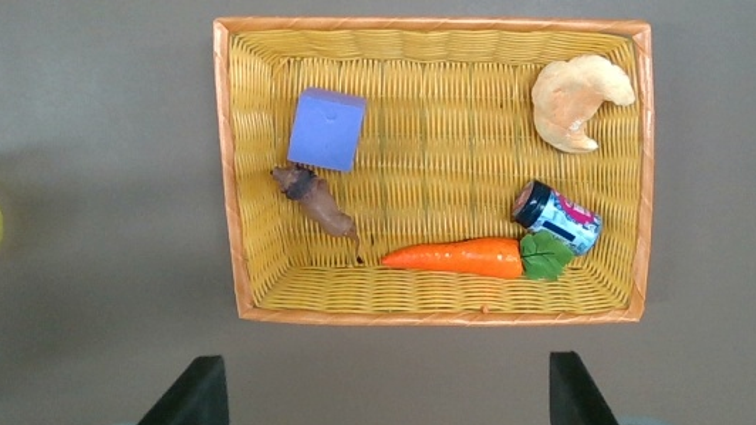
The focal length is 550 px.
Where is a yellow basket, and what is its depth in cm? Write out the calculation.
Location: (449, 148)
Opposite edges: (224, 169), (651, 173)
Size in pixels = sqrt((651 - 224)**2 + (173 - 169)**2) = 427 px
True size ~ 39.4 cm
Distance from the camera = focal length * true size / size in pixels = 550 * 39.4 / 427 = 50.7 cm
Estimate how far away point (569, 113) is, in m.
0.510
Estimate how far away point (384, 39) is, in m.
0.502
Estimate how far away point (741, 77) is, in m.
0.561
